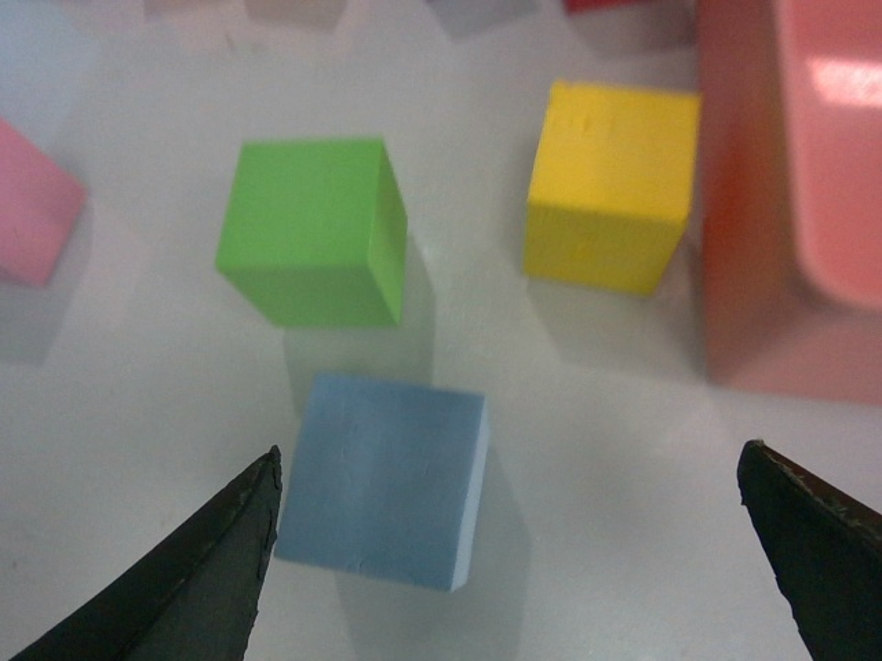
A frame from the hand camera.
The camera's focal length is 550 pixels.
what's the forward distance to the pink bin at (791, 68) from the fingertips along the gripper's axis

4.1 inches

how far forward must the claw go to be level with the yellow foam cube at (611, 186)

5.2 inches

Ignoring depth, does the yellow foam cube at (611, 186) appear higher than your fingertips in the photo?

yes

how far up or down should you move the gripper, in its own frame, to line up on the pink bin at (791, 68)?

up 2.3 inches

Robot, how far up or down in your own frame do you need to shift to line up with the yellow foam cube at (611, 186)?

up 0.6 inches

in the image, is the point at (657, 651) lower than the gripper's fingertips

yes

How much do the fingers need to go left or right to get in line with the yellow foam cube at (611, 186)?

right 2.2 inches

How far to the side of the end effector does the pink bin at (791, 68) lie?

right 3.8 inches

